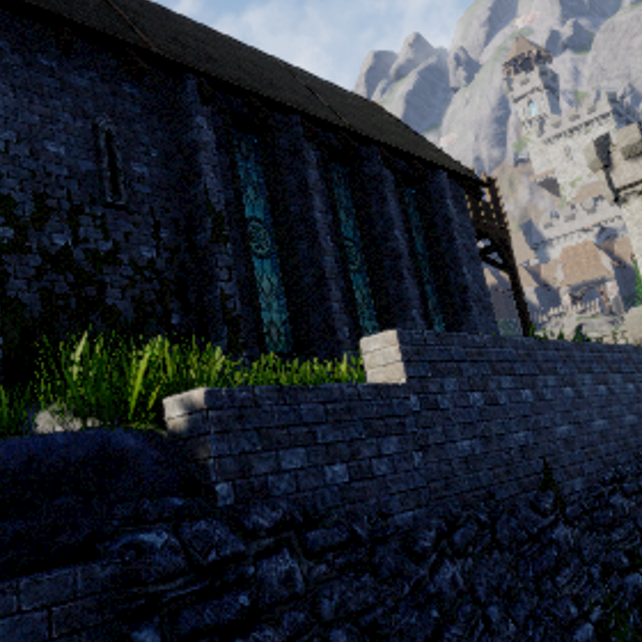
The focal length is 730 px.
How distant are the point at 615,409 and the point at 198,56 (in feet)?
33.1

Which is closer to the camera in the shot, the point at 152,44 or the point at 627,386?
the point at 152,44

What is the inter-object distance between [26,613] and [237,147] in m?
11.3

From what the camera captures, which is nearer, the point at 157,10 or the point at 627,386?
the point at 627,386

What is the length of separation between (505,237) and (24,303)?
2186cm

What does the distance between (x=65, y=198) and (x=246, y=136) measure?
4.94m

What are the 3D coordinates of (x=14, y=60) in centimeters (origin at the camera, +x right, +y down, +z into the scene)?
(-471, -400, 1067)

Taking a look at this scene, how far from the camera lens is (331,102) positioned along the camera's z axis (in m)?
18.4

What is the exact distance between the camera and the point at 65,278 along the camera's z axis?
10.4 metres

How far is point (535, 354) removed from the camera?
36.4 feet

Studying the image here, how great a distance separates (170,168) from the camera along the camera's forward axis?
41.7ft

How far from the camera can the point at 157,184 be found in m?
12.3

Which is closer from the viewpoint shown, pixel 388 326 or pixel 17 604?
pixel 17 604

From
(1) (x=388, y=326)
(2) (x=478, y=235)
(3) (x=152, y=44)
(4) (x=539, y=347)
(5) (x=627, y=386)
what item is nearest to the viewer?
(4) (x=539, y=347)

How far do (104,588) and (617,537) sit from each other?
870 cm

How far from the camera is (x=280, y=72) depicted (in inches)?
701

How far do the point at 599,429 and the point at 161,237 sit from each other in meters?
7.77

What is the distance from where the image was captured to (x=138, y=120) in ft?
40.6

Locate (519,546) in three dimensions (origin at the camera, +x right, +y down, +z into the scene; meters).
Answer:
(2.25, 2.60, 8.92)

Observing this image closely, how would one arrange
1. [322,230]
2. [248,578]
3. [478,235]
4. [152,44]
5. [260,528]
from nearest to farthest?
[248,578] < [260,528] < [152,44] < [322,230] < [478,235]

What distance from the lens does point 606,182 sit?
47.1 meters

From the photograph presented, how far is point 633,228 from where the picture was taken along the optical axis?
46.6m

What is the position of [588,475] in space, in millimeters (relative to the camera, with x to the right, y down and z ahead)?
(3883, 2247, 11371)
